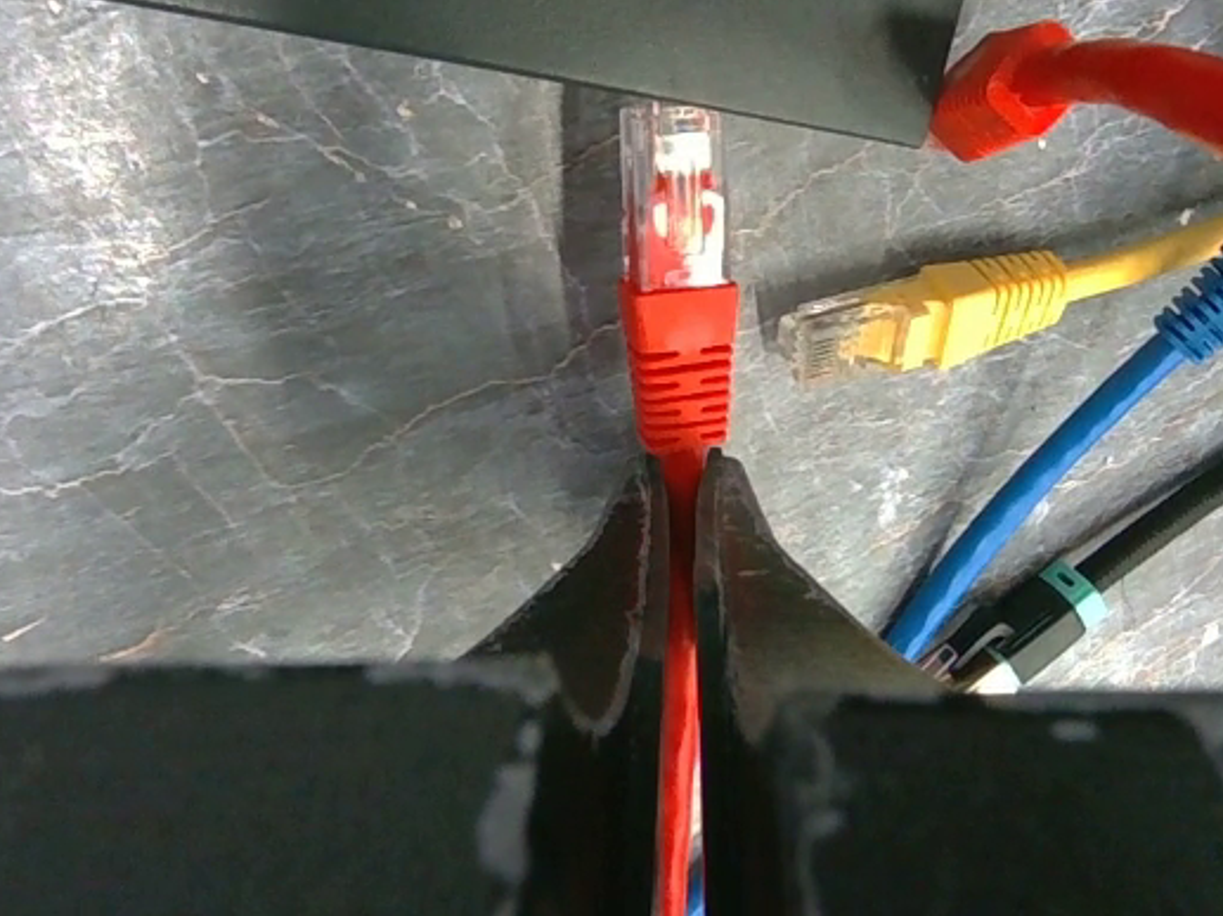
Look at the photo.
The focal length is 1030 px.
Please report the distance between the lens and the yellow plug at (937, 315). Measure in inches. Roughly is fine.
6 inches

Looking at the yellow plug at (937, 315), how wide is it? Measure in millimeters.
15 millimeters

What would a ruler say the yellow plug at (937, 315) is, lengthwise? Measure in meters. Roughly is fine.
0.04 meters

